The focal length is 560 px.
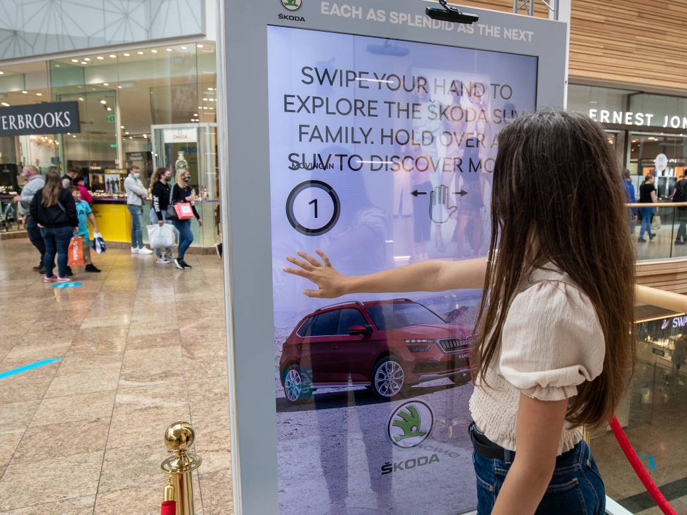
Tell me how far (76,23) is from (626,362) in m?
12.8

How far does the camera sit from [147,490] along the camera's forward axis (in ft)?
9.09

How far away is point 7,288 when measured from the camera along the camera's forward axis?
299 inches

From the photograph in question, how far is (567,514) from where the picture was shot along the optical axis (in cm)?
102

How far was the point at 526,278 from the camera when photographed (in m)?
0.93

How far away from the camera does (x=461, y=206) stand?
1.93m

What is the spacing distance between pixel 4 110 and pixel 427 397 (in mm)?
13423

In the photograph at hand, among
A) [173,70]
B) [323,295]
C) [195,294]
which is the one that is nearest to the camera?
[323,295]

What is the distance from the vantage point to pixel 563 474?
1.02m

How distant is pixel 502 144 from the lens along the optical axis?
0.97 metres

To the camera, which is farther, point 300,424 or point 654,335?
point 654,335

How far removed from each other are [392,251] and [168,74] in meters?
10.9

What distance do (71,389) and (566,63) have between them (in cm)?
382

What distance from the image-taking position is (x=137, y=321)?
5.93 metres

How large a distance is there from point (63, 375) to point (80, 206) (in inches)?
211

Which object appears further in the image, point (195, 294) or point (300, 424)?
point (195, 294)

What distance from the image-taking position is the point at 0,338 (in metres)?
5.40

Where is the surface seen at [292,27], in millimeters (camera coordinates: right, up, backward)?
(-136, 640, -1585)

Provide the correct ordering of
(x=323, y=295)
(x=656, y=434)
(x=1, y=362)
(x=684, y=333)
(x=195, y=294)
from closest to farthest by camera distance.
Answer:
(x=323, y=295) → (x=684, y=333) → (x=656, y=434) → (x=1, y=362) → (x=195, y=294)

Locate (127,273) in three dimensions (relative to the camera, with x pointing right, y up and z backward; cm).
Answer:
(-321, -24, -875)

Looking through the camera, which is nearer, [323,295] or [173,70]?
[323,295]

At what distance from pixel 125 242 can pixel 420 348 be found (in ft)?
36.7

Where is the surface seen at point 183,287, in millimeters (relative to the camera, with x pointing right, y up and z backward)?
(-2091, -397, -7677)
